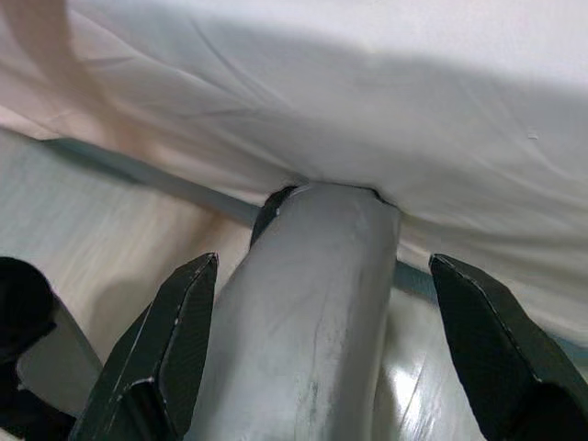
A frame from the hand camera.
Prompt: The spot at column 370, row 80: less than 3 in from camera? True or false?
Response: False

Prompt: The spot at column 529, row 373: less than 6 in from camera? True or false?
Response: True

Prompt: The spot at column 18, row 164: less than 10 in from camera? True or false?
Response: False

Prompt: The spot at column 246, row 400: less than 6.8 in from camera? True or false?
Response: True

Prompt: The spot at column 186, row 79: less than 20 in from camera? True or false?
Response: True

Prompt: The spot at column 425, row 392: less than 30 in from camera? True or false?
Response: True

